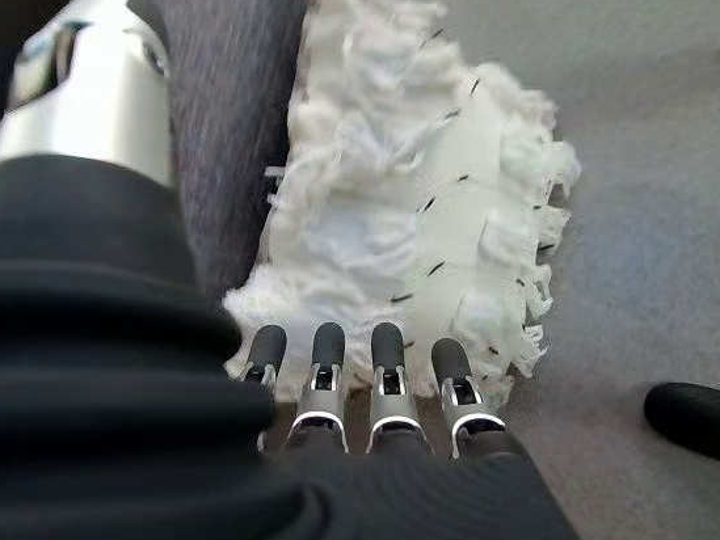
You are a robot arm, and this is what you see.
Comparing the spot at pixel (x=520, y=249) with the spot at pixel (x=440, y=222), the object at greater depth is the spot at pixel (x=520, y=249).
The range from the camera to the cushion at (x=413, y=224) is 31 cm.
The vector from the cushion at (x=413, y=224) to the spot at pixel (x=517, y=266) has a length of 15 cm.
